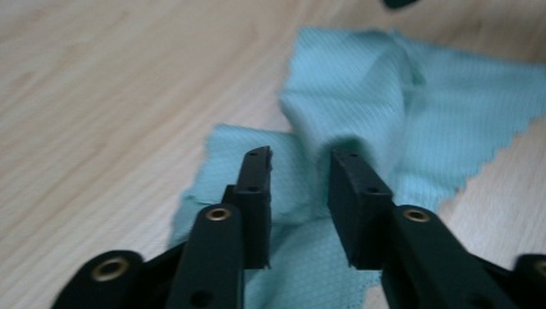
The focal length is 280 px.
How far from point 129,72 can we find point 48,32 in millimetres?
91

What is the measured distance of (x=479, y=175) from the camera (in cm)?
14.3

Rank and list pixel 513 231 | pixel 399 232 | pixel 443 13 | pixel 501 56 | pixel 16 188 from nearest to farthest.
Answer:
1. pixel 399 232
2. pixel 513 231
3. pixel 16 188
4. pixel 501 56
5. pixel 443 13

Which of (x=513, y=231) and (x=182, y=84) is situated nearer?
(x=513, y=231)

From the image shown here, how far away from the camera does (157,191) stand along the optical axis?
149 millimetres

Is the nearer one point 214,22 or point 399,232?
point 399,232

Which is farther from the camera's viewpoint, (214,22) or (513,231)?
(214,22)

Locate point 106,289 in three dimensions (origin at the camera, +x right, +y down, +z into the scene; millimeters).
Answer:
(-30, 25, 51)

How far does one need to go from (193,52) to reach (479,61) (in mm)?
190

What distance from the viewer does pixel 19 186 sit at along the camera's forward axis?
6.09 inches

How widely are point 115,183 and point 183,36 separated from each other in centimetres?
11.8

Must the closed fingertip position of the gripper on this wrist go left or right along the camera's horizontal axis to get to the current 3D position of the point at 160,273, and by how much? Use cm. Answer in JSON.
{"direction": "left", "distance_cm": 3.6}

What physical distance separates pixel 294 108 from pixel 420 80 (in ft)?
0.334

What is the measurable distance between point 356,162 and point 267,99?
0.096m

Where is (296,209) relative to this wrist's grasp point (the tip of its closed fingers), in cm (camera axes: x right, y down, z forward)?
(0.0, 1.8, 1.1)

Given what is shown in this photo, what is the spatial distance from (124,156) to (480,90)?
216 millimetres

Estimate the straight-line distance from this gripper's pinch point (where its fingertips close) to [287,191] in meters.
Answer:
0.020

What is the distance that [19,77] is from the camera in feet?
0.642

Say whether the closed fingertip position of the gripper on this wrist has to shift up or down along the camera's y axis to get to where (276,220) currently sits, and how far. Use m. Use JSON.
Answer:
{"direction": "down", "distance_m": 0.023}

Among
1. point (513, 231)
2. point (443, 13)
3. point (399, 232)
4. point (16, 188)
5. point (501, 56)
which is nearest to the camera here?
point (399, 232)

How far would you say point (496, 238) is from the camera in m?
0.127

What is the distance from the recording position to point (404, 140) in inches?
5.94

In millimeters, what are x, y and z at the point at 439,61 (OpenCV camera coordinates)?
(108, -60, 179)

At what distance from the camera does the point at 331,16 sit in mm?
208

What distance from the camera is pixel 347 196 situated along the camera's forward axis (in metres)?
0.081

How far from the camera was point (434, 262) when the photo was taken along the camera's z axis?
0.053m

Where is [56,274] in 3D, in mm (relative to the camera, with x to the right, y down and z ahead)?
(-102, 57, 131)
